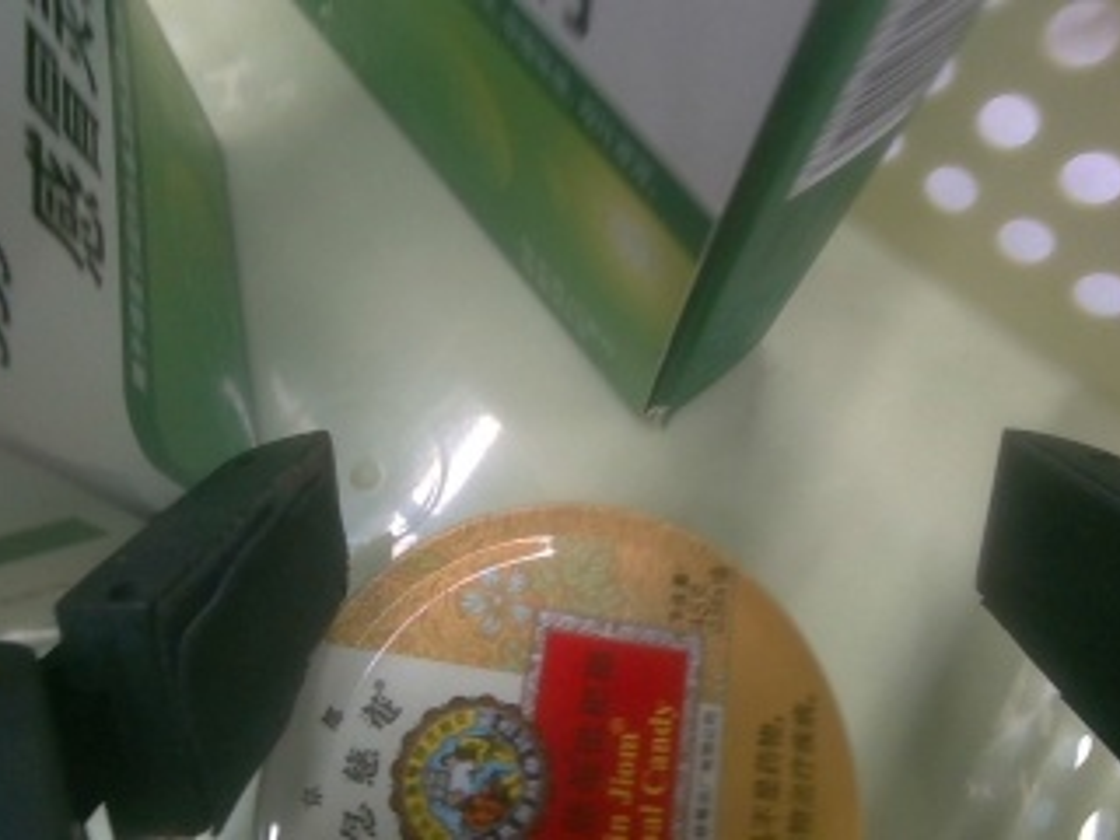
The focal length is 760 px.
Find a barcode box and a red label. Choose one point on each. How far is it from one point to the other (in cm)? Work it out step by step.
Barcode box: at (652, 134), depth ≈ 7.5 cm
Red label: at (610, 691), depth ≈ 9.1 cm
Gap in the image plane ≈ 6.1 cm
Depth gap = 9.1 − 7.5 = 1.6 cm
Total distance = √(gap in the image plane² + depth gap²) = √(6.1² + 1.6²) = 6.3 cm
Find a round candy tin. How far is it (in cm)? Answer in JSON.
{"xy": [565, 691], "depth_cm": 9.0}
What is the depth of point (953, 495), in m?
0.131
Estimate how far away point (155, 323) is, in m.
0.086
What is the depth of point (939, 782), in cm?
11.7
